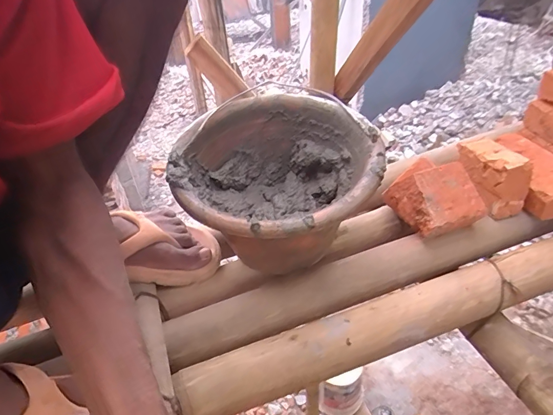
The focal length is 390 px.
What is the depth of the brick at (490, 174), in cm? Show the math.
Edge pixels: (494, 141), (494, 219)
Physical size ≈ 11.2 cm
Size in the image = 219 - 141 = 78 px
Depth = focal length · physical size / size in the image = 390 · 11.2 / 78 = 56.0 cm
